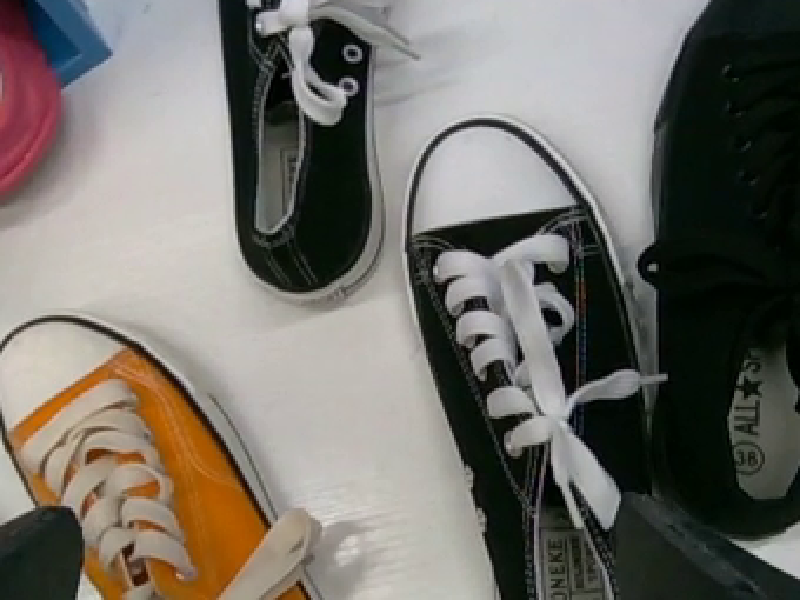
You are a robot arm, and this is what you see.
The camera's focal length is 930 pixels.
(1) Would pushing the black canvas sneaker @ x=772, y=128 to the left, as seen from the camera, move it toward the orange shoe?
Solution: Yes
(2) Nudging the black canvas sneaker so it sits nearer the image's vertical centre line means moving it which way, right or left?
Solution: Left
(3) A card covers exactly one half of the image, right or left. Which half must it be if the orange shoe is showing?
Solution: Right
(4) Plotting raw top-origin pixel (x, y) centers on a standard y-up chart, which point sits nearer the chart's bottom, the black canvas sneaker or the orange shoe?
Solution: The black canvas sneaker
